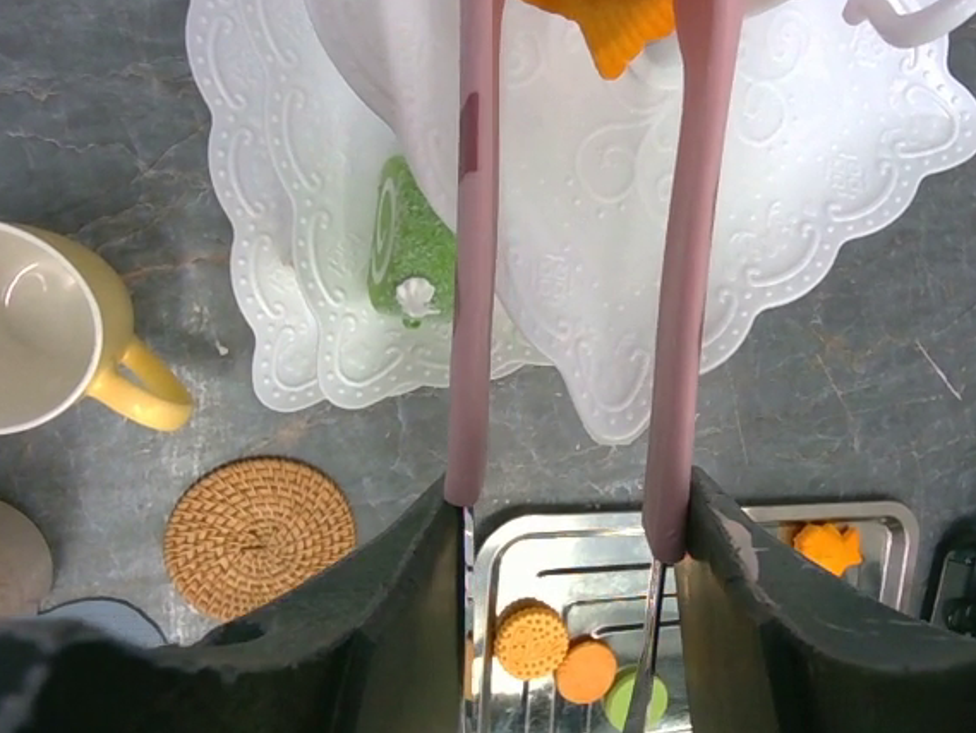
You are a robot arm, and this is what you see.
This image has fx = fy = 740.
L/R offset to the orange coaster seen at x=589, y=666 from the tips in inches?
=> Right 0.3 inches.
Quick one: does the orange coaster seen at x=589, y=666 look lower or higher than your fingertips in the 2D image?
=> Lower.
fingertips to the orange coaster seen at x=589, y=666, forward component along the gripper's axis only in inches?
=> 3.5 inches.
